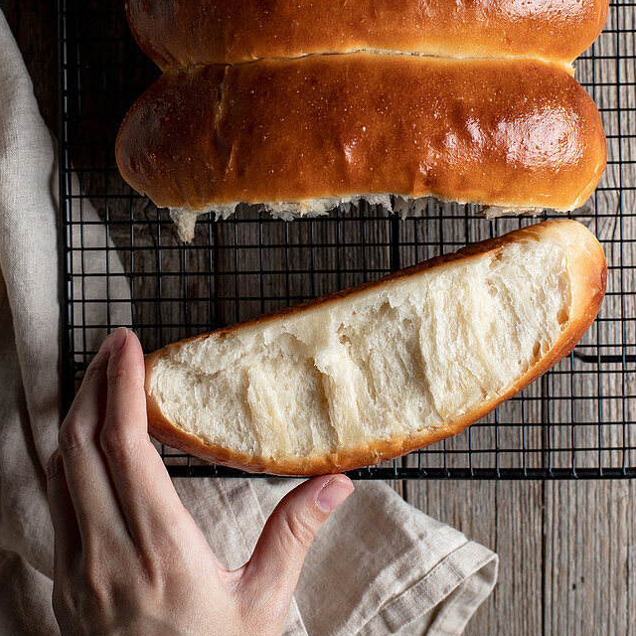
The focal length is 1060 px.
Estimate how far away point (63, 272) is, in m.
0.435
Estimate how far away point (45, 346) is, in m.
0.426
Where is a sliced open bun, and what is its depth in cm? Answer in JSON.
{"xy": [379, 358], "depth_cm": 38.5}
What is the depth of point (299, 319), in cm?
39.0
